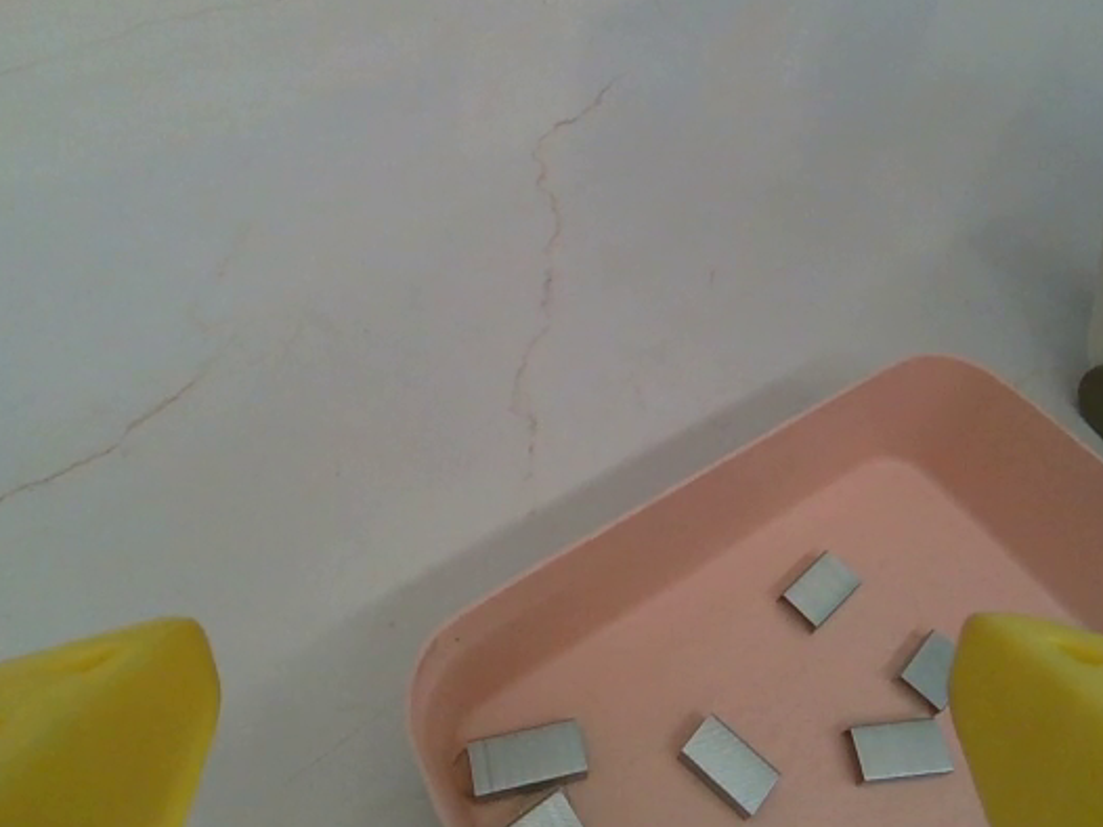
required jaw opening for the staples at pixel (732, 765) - 1.3 cm
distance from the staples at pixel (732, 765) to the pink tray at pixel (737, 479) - 6.7 cm
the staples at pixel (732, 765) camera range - 19.3 cm
